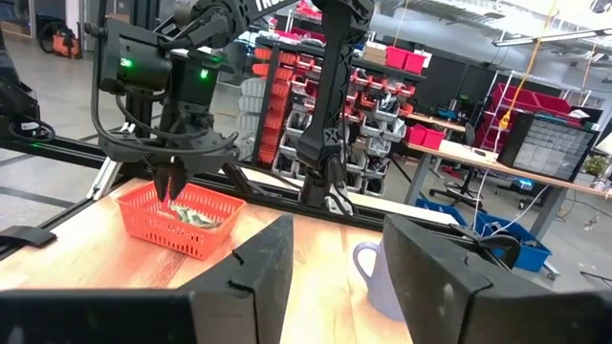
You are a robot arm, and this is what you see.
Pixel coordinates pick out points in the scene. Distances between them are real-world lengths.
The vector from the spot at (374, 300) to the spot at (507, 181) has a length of 4.8 metres.
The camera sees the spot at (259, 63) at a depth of 2.6 metres.
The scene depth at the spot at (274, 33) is 2.5 metres.
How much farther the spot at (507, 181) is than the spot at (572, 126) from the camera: 2.2 metres.
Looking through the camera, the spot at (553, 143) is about 2.1 metres away.
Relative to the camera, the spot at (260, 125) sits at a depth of 2.6 metres.
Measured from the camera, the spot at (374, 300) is 0.4 metres away.
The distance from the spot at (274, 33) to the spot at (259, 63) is 0.3 metres.
